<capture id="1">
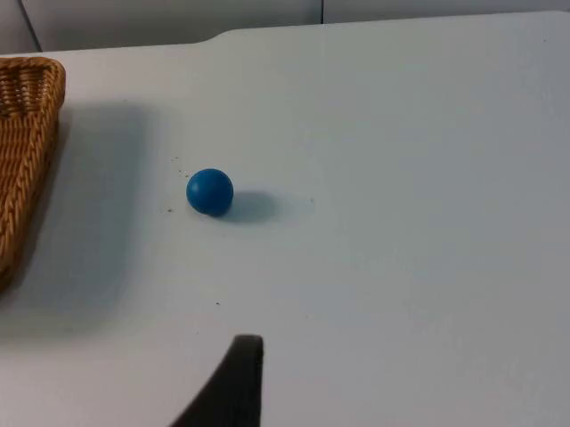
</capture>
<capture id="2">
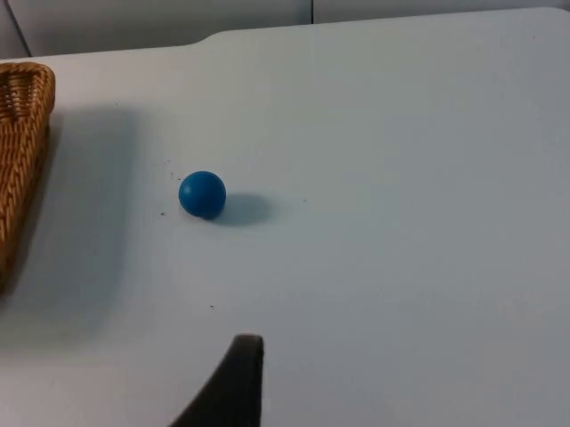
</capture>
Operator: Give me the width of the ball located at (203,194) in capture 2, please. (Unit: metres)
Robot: To grasp the ball located at (203,194) in capture 2, the gripper must open about 0.042 meters.
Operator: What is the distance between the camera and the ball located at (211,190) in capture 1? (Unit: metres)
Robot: Measured from the camera, the ball located at (211,190) in capture 1 is 0.457 meters away.
